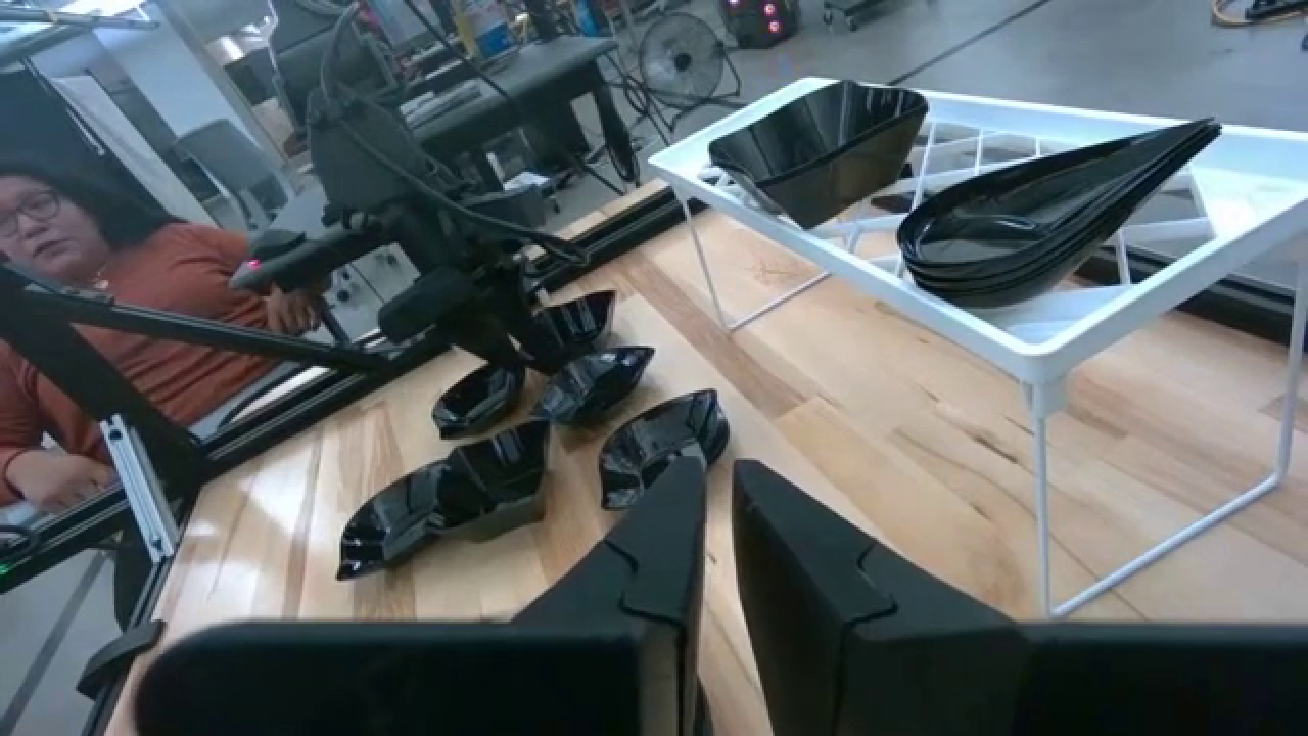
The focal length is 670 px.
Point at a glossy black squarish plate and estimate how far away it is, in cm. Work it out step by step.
Location: (683, 428)
Opposite edges: (601, 478), (724, 413)
Apparent span = √((724 − 601)² + (478 − 413)²) = 139 px
Physical span ≈ 8.8 cm
Distance from the camera = focal length × physical span / apparent span = 670 × 8.8 / 139 = 42.4 cm
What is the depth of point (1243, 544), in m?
0.27
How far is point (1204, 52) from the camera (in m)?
2.31
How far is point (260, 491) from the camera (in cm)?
63.1
